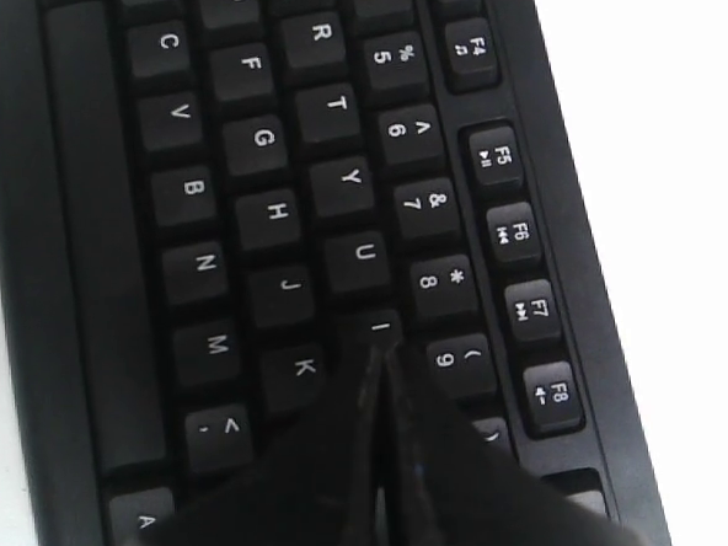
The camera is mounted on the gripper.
How far laterally do the gripper fingers have to travel to be aligned with the keyboard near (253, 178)?
Options: left 3.0 centimeters | right 3.0 centimeters
Answer: left 3.0 centimeters
how far do the fingers have to go forward to get to the keyboard
Options: 7.0 centimeters | 4.3 centimeters
Answer: 4.3 centimeters
